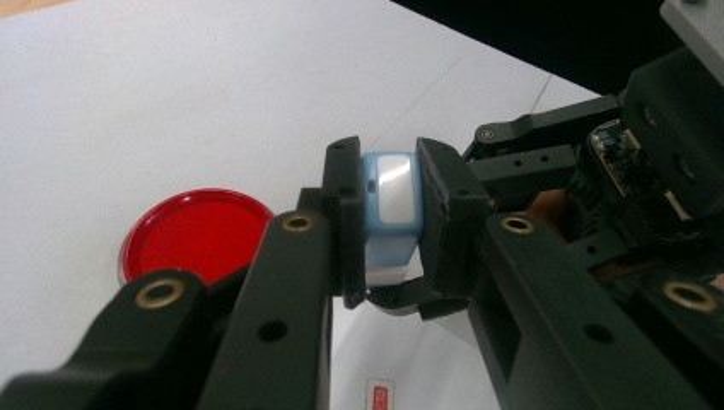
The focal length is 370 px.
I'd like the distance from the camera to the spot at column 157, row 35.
32.2 cm
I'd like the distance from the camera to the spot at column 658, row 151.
10.9 cm
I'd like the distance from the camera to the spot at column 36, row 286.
17.0 cm
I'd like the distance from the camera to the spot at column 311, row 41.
36.8 cm
